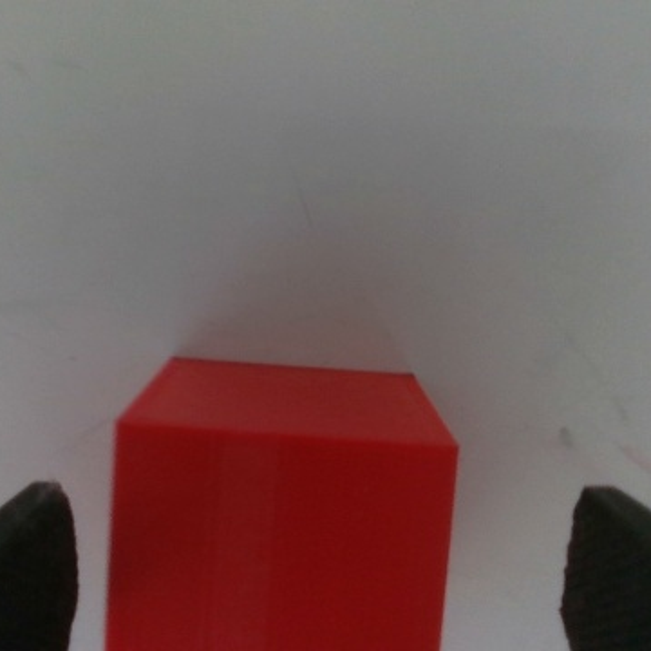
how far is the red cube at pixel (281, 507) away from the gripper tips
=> Approximately 8 mm.
